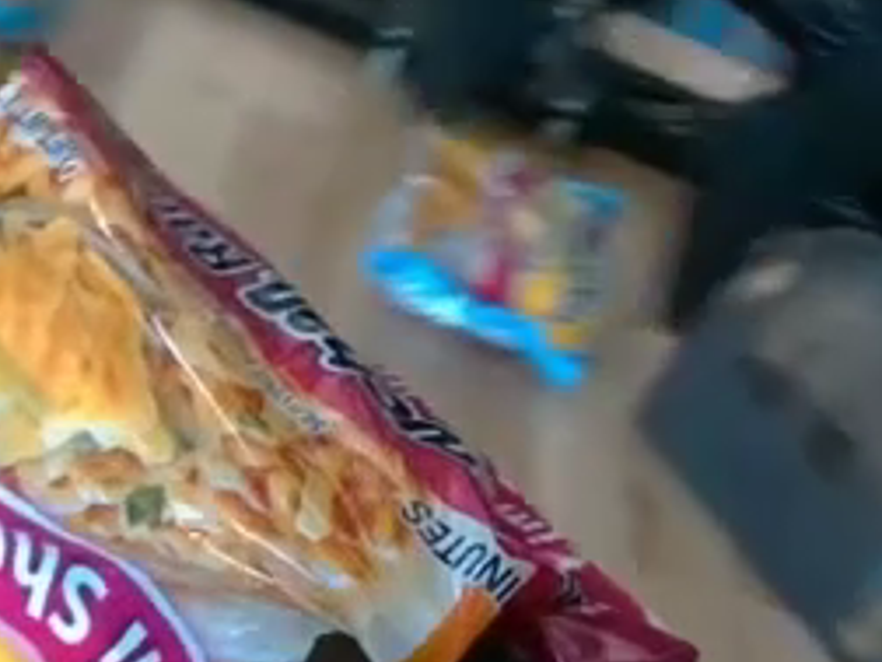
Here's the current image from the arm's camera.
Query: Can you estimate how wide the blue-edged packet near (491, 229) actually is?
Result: 0.111 metres
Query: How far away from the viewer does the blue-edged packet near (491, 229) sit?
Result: 0.516 metres
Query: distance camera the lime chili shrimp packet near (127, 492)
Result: 0.120 metres
